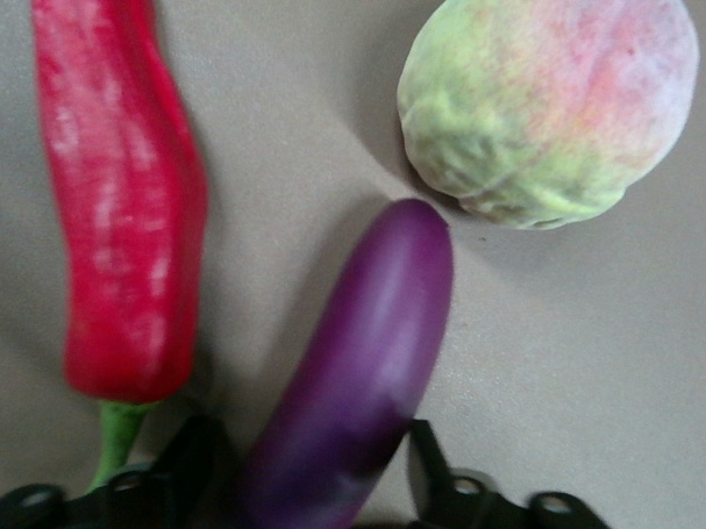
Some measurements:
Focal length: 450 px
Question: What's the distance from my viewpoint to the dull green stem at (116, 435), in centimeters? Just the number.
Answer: 12.6

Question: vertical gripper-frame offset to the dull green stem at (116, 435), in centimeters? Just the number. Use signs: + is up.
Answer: 2.3

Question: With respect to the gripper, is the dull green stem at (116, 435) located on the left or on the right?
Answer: left

